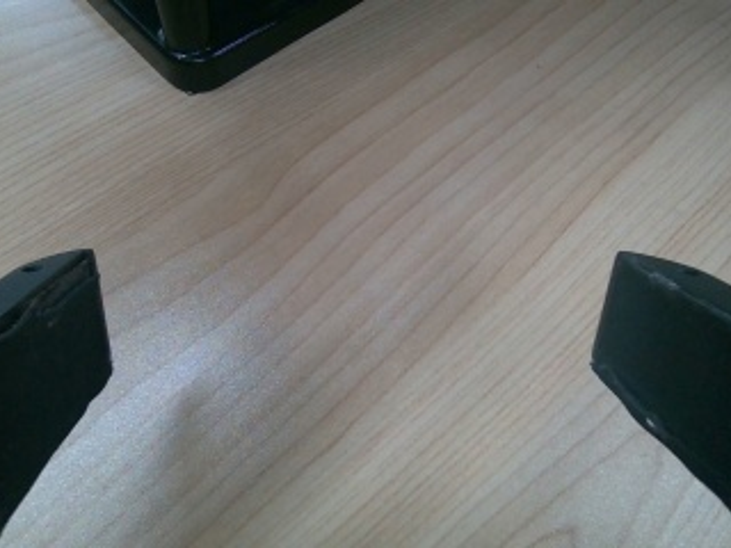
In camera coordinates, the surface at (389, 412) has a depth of 5 in.
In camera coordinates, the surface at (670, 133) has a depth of 7 in.
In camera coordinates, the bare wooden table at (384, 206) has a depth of 6 in.
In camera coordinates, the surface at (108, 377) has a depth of 3 in.
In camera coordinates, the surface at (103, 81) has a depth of 6 in.
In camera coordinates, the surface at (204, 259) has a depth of 6 in.
